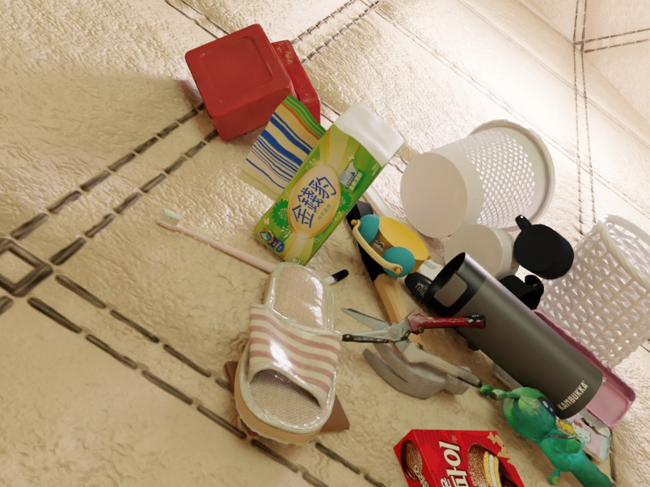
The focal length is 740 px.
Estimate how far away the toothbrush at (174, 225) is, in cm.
86.1
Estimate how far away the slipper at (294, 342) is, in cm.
77.0
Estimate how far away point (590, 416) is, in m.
1.018
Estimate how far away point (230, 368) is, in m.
0.744
